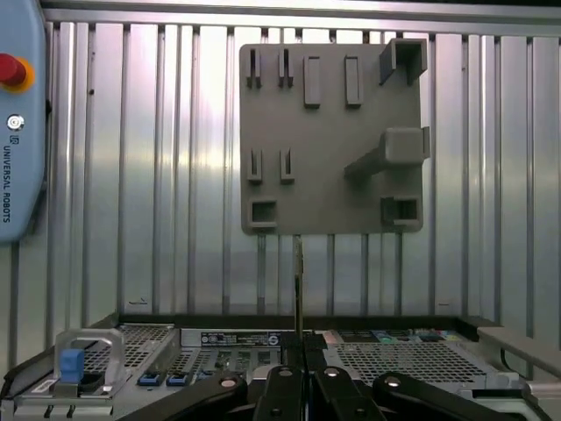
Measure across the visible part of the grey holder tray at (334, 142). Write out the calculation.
Real size: about 21.5 cm
Edges: (332, 44), (336, 232)
Size in pixels = sqrt((336 - 332)^2 + (232 - 44)^2) = 188 px
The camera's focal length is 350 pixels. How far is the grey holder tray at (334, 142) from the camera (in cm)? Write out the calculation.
Distance from the camera = focal length * real size / size in pixels = 350 * 21.5 / 188 = 40.0 cm
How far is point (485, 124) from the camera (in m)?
0.409
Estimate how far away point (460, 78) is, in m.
0.410
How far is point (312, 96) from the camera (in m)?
0.384
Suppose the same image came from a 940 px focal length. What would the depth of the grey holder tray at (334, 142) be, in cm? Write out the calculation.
Distance from the camera = focal length * real size / size in pixels = 940 * 21.5 / 188 = 107.5 cm
